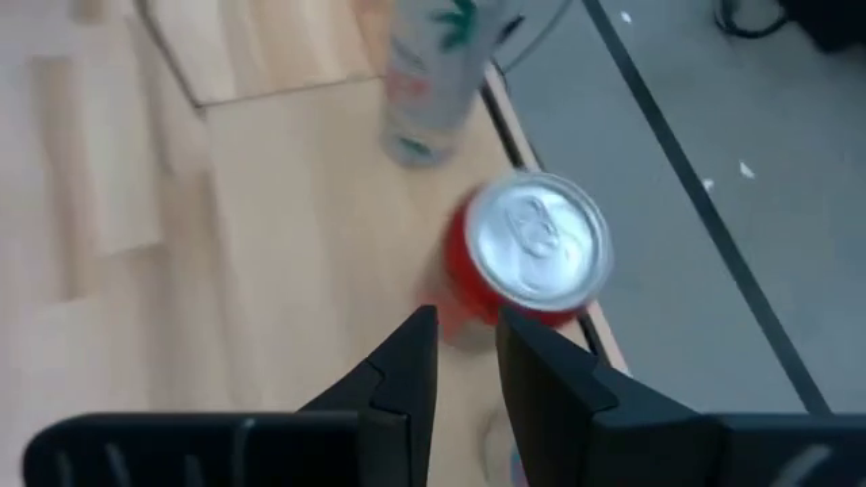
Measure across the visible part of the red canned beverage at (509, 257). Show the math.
Actual span ≈ 6.4 cm
Opposite edges: (443, 257), (612, 257)
Apparent span = 612 − 443 = 169 px
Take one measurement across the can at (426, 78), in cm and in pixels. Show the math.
Actual span ≈ 5.1 cm
Opposite edges: (385, 74), (480, 85)
Apparent span = √((480 − 385)² + (85 − 74)²) = 96 px
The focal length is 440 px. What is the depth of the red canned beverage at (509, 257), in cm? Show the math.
Depth = focal length × actual span / apparent span = 440 × 6.4 / 169 = 16.7 cm
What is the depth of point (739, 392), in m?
1.255
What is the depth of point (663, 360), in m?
1.248
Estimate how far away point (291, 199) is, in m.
0.286
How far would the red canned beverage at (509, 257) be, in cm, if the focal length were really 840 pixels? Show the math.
Depth = focal length × actual span / apparent span = 840 × 6.4 / 169 = 31.8 cm
